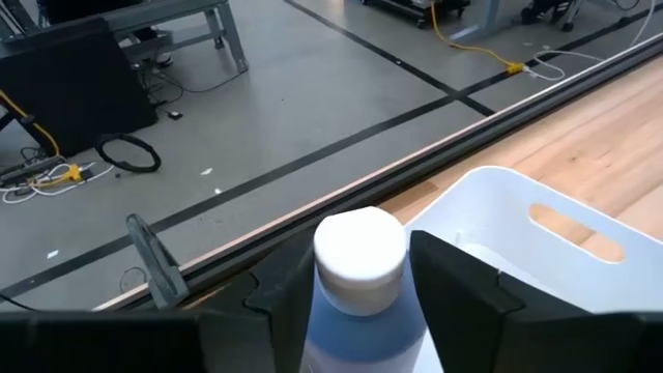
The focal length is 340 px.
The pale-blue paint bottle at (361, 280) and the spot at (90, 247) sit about 171.7 centimetres from each other.
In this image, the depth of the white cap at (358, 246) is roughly 9.1 centimetres.
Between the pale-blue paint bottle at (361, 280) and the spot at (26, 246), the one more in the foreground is the pale-blue paint bottle at (361, 280).
